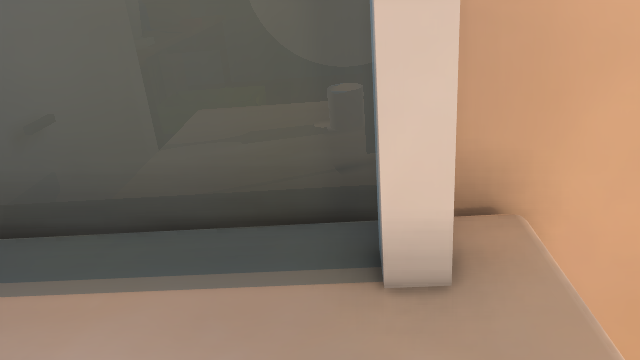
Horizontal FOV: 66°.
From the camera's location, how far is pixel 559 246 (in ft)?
1.03

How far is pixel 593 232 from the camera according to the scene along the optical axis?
0.31m

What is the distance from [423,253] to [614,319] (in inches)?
8.03

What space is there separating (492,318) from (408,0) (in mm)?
128

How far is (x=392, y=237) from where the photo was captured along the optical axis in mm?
213

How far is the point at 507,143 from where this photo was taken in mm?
288

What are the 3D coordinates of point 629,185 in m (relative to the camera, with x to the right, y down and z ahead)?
(0.184, 0.003, 0.295)

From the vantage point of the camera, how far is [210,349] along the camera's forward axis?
0.20m

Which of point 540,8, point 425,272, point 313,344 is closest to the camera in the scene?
point 313,344

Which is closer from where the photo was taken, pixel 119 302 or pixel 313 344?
pixel 313 344

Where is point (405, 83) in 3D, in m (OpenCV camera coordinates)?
(0.032, -0.036, 0.186)

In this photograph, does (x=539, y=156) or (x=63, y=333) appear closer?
(x=63, y=333)

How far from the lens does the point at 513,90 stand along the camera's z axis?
275 millimetres

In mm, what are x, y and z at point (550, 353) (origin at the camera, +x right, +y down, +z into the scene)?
(84, 63, 181)

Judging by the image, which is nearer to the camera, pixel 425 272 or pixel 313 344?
pixel 313 344

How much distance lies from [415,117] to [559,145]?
0.14m

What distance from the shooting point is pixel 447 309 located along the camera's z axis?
20.7cm

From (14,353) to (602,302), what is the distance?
0.34 m

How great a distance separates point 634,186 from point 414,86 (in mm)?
191

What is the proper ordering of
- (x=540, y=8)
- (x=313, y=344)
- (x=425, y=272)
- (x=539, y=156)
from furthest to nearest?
1. (x=539, y=156)
2. (x=540, y=8)
3. (x=425, y=272)
4. (x=313, y=344)

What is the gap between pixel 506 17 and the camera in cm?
26.0

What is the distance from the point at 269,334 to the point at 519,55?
194 millimetres

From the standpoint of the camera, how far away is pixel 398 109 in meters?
0.19
